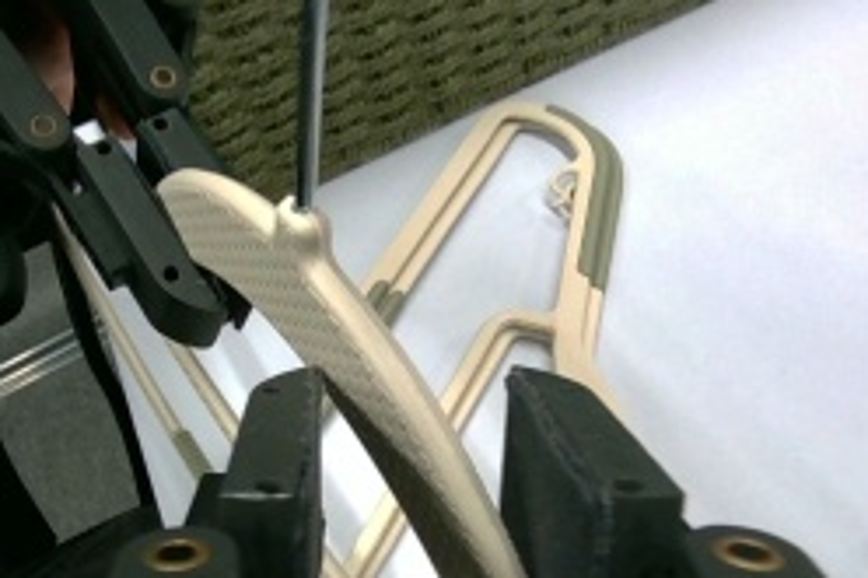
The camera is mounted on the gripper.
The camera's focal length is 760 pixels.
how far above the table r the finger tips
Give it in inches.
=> 5 in
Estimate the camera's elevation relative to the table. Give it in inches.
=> 8 in
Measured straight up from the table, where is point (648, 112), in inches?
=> 0 in
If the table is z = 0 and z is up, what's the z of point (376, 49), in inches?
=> 2 in
